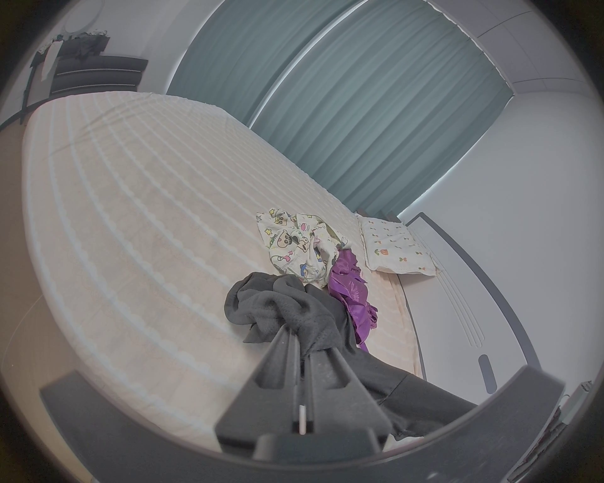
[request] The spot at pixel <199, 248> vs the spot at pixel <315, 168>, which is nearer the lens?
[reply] spot at pixel <199, 248>
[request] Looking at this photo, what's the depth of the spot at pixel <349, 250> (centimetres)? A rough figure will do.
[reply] 54
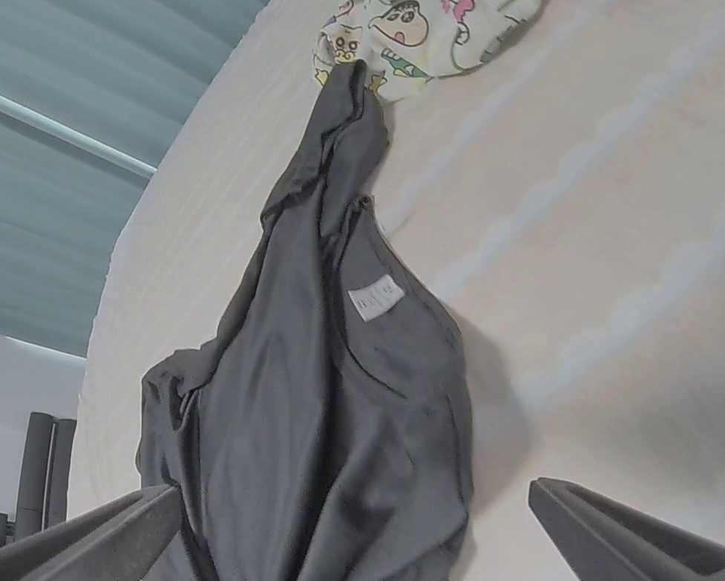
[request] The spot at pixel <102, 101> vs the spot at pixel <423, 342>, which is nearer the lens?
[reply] spot at pixel <423, 342>
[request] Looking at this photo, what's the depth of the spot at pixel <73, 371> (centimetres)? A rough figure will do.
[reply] 216
